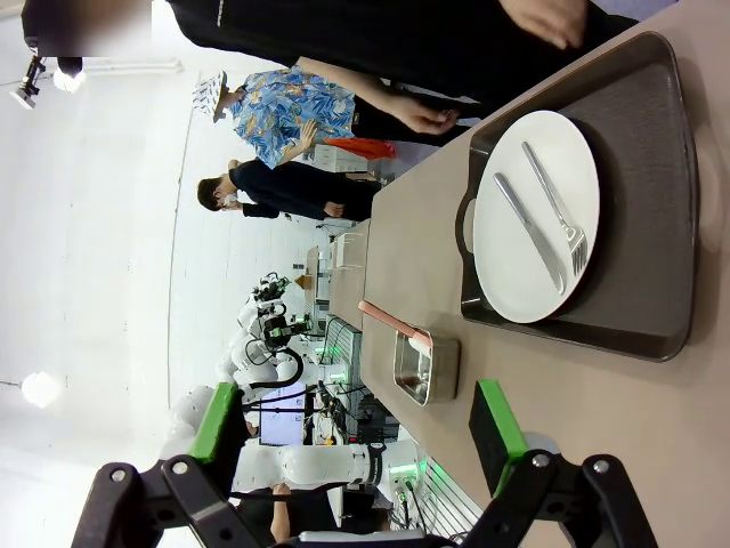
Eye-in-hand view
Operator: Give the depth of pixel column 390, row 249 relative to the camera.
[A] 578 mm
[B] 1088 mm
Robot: [B]
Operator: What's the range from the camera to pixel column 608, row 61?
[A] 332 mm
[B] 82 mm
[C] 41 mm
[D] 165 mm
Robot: [A]
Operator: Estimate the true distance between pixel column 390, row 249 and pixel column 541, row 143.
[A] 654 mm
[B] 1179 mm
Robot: [A]
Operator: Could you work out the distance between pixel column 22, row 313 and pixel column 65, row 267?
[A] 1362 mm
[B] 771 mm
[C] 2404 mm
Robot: [B]
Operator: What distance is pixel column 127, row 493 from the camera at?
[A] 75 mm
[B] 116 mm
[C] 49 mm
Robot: [A]
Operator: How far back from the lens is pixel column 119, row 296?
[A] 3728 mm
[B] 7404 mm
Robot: [A]
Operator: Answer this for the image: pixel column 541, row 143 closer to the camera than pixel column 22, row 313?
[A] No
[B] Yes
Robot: [B]
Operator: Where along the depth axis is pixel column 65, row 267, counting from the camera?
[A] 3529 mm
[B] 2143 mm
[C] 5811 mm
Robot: [A]
